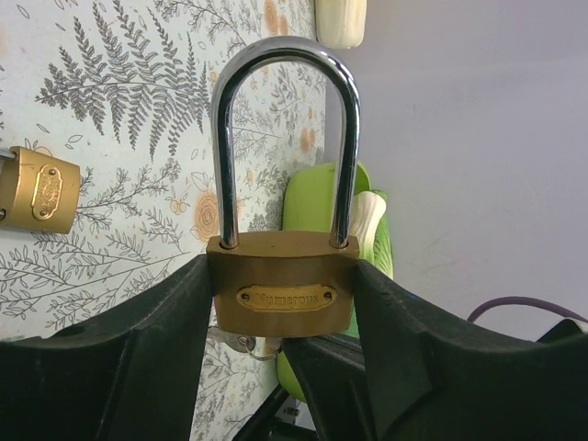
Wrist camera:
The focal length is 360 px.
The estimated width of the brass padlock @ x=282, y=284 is 4.8 centimeters.
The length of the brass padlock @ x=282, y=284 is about 10.9 centimeters.
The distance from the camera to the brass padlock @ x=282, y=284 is 13.7 centimeters.
